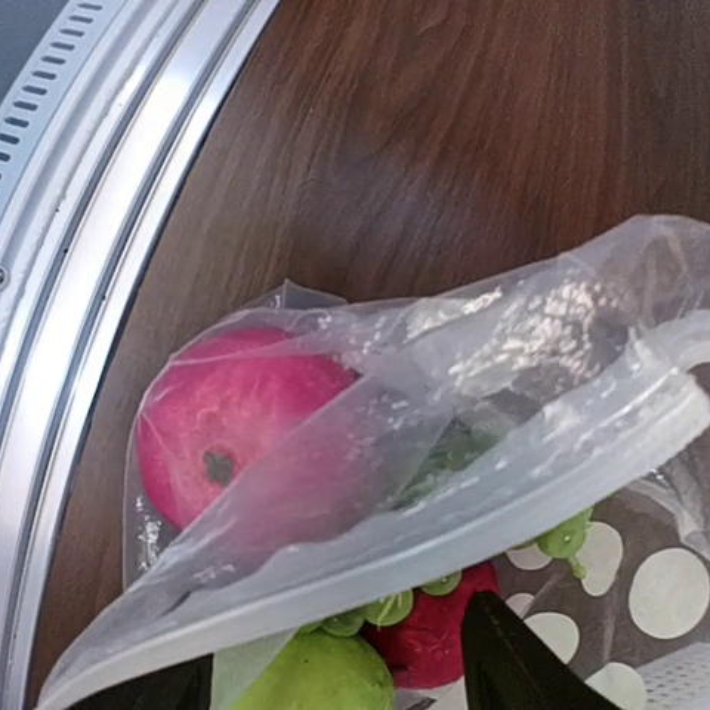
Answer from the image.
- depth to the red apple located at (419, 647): 17.3 centimetres
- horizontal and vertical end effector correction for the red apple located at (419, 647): right 3.4 centimetres, then down 8.9 centimetres
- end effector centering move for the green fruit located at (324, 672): left 0.3 centimetres, then down 6.7 centimetres
